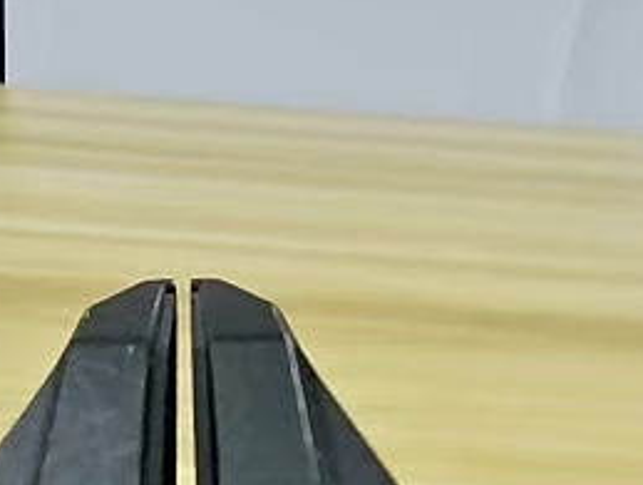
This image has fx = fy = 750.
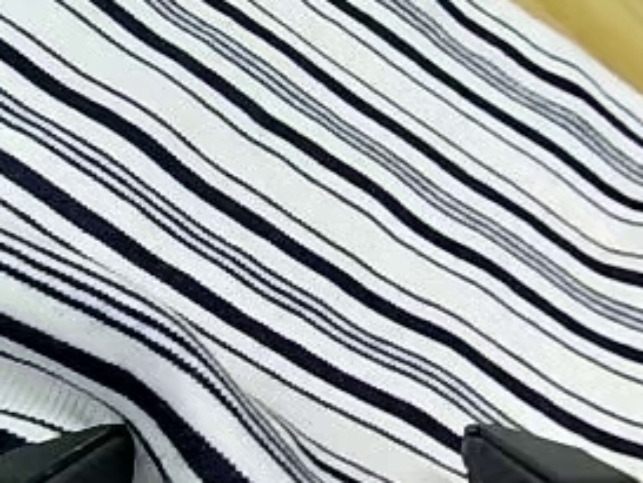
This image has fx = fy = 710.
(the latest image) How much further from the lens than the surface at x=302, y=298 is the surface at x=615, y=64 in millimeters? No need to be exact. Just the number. 55
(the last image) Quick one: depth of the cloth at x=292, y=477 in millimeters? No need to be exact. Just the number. 96
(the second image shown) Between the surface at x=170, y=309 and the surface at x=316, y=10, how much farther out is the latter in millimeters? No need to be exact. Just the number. 51
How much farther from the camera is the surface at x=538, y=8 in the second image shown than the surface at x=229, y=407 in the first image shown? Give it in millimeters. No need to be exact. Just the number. 108
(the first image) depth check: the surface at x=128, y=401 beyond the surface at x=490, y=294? No
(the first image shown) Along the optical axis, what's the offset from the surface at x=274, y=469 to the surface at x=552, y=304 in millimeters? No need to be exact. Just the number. 274
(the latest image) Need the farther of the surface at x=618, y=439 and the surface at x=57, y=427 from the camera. surface at x=618, y=439
